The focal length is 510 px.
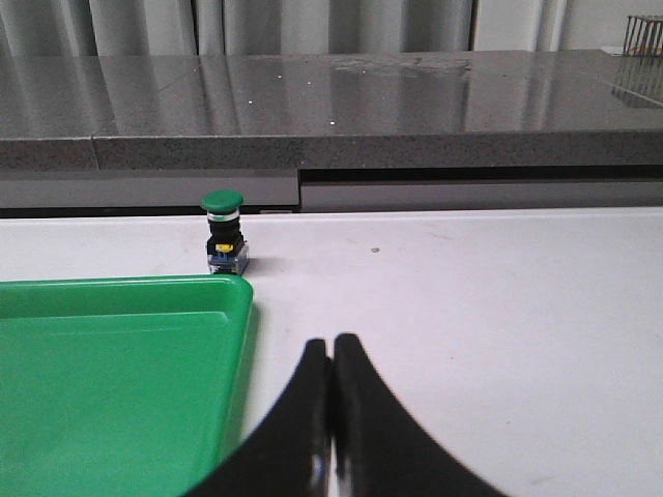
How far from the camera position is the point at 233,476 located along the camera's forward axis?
6.5 centimetres

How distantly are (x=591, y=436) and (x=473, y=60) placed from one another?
82.7cm

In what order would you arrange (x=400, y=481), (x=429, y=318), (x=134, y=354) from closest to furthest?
(x=400, y=481) < (x=134, y=354) < (x=429, y=318)

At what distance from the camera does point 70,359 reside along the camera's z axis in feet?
1.256

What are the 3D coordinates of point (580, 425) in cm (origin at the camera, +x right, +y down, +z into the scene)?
(15.9, 11.9, 32.4)

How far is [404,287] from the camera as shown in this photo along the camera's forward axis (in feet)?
1.534

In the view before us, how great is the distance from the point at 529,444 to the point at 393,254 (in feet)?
0.799

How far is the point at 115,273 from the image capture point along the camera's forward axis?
0.495 m

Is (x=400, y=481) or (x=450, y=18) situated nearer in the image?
(x=400, y=481)

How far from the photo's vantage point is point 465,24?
1.108m

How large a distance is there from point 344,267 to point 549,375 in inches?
8.15

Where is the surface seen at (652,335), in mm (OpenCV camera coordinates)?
(252, 77, 400)

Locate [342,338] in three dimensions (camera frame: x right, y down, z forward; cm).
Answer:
(0.3, 2.3, 11.4)

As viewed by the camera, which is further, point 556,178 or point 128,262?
point 556,178

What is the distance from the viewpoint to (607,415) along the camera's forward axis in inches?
12.96

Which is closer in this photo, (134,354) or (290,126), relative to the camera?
(134,354)

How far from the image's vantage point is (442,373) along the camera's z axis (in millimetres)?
366

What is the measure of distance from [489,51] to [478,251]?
0.739 m

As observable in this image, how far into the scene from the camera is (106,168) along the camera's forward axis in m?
0.578

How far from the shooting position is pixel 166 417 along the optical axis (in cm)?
33.1

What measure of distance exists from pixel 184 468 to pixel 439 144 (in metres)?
0.411

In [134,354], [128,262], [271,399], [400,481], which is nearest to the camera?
[400,481]

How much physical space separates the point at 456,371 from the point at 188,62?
2.862 feet
